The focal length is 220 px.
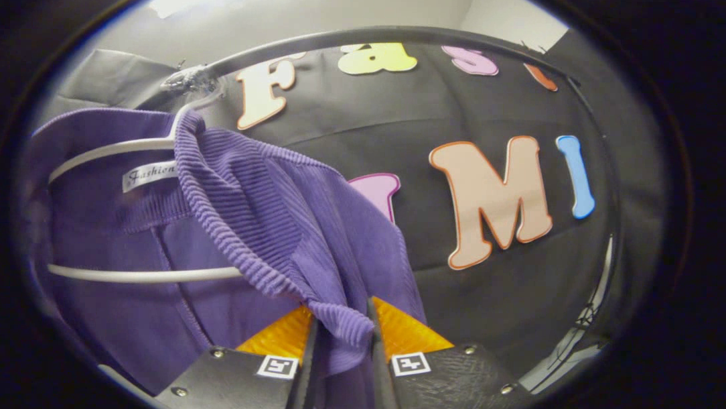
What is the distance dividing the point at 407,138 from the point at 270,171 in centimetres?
38.1

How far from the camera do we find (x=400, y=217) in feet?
1.413

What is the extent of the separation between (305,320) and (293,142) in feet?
1.519

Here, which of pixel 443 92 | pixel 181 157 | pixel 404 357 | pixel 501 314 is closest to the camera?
pixel 404 357

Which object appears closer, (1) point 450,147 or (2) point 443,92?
(1) point 450,147

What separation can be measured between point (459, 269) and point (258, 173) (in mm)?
439

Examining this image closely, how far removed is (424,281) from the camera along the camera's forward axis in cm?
41.6

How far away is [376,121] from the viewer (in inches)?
18.06

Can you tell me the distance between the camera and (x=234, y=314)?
0.402 feet

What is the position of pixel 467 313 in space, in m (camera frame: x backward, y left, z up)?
(-0.397, -0.252, -0.282)

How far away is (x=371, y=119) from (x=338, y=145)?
104 millimetres

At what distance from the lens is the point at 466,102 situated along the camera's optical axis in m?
0.462

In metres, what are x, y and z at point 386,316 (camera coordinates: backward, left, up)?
(-0.109, -0.015, -0.073)

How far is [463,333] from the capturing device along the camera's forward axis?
38.8cm

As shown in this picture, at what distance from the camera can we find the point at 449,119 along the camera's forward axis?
450mm

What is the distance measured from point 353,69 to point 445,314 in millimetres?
753

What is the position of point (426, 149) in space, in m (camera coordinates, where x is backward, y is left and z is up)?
(-0.439, -0.140, 0.136)

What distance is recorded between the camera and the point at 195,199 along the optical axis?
0.087 meters

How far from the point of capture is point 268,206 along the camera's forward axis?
4.93 inches

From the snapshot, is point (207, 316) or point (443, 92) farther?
point (443, 92)

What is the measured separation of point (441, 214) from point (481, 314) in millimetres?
301

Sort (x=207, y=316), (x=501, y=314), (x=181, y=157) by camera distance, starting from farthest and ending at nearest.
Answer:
(x=501, y=314) > (x=207, y=316) > (x=181, y=157)

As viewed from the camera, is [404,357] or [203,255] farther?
[203,255]
